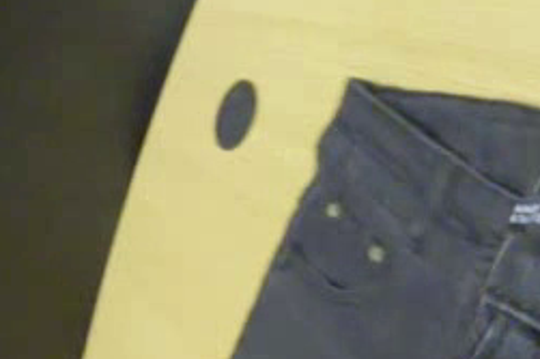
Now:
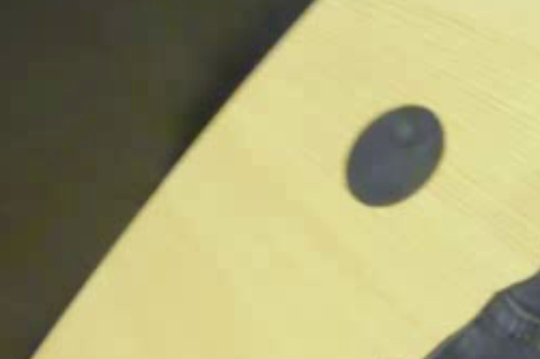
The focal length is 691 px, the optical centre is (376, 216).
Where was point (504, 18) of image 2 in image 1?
[279, 7]
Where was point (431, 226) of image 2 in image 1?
[273, 155]
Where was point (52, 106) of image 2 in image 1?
[38, 157]
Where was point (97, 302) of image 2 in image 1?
[118, 280]
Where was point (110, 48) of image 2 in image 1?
[60, 109]
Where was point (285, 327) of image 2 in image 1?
[215, 243]
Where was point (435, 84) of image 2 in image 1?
[253, 64]
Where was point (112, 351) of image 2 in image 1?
[135, 306]
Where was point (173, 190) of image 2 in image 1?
[139, 188]
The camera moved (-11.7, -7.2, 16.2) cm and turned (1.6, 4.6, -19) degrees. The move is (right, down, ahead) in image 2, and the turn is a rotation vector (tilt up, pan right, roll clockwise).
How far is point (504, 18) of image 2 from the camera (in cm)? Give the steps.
Match in image 1: (279, 7)
Lens distortion: too large to triangulate
Depth by eye ≈ 33.4 cm
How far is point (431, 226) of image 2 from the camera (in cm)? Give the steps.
Match in image 1: (273, 155)
Lens distortion: too large to triangulate
Depth by eye ≈ 30.4 cm
